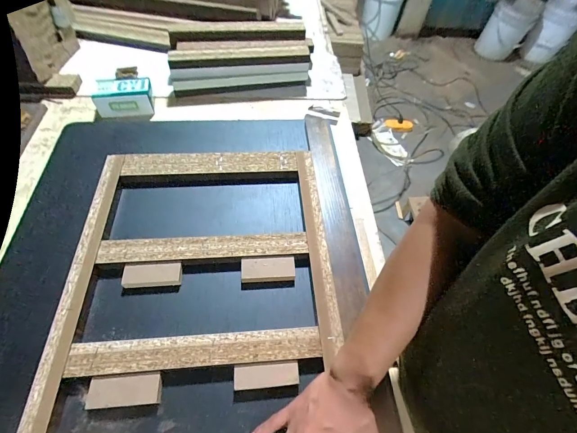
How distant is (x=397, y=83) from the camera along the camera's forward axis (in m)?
2.61

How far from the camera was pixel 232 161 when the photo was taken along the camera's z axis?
0.56 metres

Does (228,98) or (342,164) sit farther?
(228,98)

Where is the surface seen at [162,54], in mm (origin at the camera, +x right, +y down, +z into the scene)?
(-327, -420, 788)

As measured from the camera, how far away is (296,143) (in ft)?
2.04

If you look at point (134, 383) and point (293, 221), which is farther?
point (293, 221)

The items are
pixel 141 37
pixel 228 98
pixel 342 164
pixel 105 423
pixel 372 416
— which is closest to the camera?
pixel 372 416

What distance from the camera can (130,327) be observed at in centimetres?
41.6

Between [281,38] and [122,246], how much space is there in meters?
0.59

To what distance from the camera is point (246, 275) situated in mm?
452

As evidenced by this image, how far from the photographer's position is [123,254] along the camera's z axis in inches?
17.66

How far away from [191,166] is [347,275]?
33.2 centimetres

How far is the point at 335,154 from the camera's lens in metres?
0.61

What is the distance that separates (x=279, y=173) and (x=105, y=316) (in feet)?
1.15

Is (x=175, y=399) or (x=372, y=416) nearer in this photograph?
(x=372, y=416)

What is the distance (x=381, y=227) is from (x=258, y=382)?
123.0 cm

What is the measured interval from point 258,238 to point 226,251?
0.173ft

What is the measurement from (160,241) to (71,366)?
0.18 meters

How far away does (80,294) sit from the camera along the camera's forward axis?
416 millimetres

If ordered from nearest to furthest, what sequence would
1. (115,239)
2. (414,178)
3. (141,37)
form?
(115,239), (141,37), (414,178)

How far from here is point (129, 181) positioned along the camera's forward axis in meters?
0.54

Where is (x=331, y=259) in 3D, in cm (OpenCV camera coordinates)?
(6.6, 6.7, 46.9)

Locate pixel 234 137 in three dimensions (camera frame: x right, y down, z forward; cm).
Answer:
(-11.2, -16.3, 63.1)
